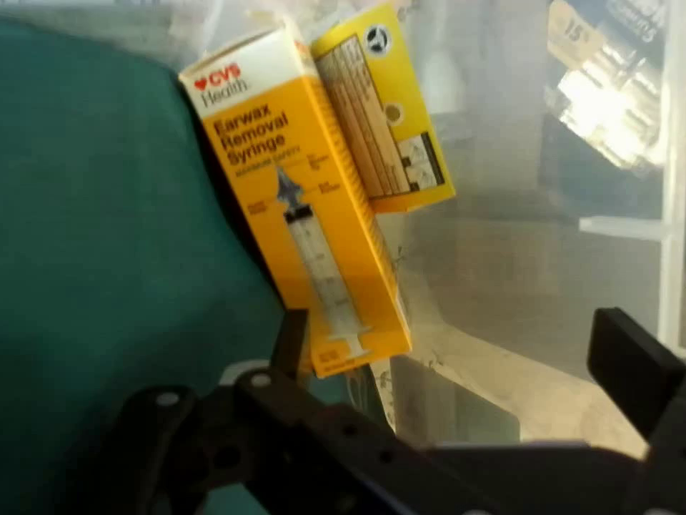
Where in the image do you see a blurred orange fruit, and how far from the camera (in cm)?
can't see any blurred orange fruit
At which pixel can you see a brighter yellow box, and how far away, in cm?
(386, 114), 20.6 centimetres
